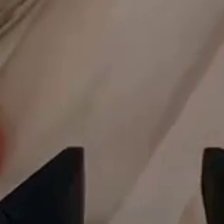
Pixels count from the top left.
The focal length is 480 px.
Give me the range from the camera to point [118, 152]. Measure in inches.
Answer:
Roughly 15.3 inches.
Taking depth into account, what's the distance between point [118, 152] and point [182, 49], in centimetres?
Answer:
Roughly 9.9 centimetres.
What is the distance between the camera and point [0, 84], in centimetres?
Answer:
Roughly 38.0 centimetres.
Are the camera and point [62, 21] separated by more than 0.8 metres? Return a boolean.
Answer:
False
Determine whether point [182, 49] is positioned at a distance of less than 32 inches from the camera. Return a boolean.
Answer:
True
